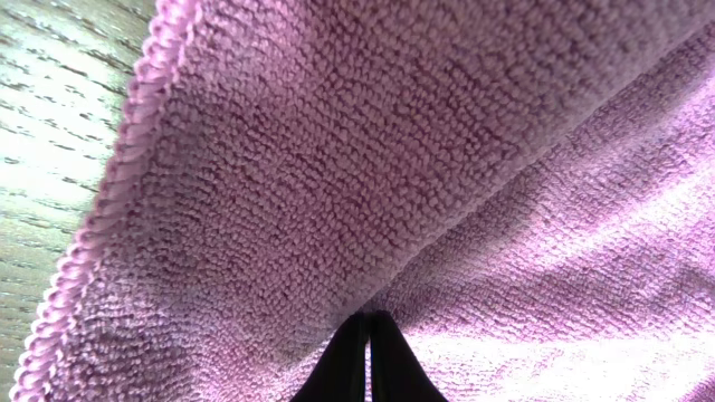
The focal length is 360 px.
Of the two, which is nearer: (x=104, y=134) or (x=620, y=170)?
(x=104, y=134)

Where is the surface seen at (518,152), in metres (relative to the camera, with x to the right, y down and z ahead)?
(0.035, -0.011, 0.081)

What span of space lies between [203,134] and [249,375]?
0.064m

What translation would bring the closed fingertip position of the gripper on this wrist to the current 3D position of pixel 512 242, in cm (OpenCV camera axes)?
(4.2, -2.3, 0.2)

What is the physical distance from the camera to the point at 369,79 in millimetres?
67

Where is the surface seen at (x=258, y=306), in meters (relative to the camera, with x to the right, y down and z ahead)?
(-0.023, 0.024, 0.084)

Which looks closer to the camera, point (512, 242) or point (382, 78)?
point (382, 78)

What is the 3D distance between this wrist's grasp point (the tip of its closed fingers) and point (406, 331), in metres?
0.016

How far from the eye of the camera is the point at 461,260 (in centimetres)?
9.6

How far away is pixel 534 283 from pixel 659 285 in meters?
0.056

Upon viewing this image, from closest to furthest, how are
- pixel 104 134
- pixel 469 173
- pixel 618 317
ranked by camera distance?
pixel 104 134 → pixel 469 173 → pixel 618 317

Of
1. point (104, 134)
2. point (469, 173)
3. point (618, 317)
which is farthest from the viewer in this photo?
point (618, 317)

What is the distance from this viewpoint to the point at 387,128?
7.2 centimetres

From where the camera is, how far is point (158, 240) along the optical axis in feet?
0.228

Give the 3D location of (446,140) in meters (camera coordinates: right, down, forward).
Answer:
(0.018, -0.013, 0.075)

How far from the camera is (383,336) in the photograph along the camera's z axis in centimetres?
7.8

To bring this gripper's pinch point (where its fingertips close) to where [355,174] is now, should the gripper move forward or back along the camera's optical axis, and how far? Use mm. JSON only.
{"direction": "back", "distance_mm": 20}

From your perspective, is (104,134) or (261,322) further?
(261,322)

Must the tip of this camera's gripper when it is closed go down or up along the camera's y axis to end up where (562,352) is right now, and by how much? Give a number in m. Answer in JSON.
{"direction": "down", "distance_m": 0.021}

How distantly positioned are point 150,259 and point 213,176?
0.022m

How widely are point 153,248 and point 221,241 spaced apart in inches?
0.49

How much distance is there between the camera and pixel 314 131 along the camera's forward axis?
0.068 m

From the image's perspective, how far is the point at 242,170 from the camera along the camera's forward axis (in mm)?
68

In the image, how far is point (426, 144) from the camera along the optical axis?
2.96 inches

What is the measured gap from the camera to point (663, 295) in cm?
12.8

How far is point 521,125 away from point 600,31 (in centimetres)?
2.2
